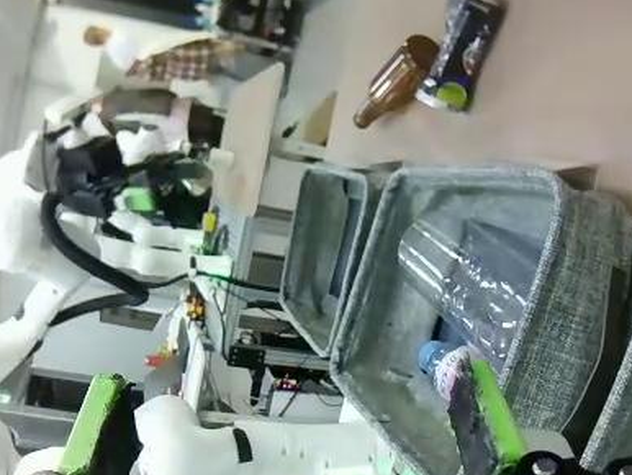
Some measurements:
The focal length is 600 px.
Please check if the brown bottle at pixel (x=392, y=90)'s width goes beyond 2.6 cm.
yes
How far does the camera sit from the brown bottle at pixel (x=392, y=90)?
roughly 0.741 m
